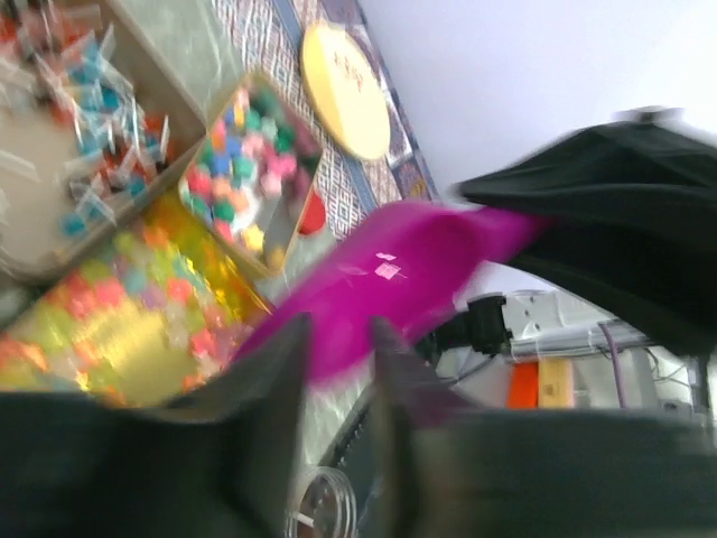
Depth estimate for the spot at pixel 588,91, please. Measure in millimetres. about 709 millimetres
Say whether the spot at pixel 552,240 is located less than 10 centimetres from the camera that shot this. nope
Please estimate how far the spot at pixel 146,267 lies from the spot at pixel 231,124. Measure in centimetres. about 17.4 centimetres
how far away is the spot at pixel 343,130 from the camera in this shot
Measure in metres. about 0.610 metres
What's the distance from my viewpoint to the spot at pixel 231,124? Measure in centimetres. about 42.6 centimetres
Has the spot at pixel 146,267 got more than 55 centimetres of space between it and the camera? nope
